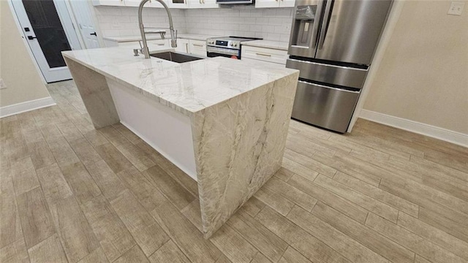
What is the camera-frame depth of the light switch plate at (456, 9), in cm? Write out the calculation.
Opposite edges: (447, 13), (464, 2)
Physical size across the view: about 19.8 cm
Apparent size = sqrt((464 - 447)^2 + (13 - 2)^2) = 20 px
Focal length: about 190 px
Distance from the camera = focal length * physical size / apparent size = 190 * 19.8 / 20 = 188.1 cm
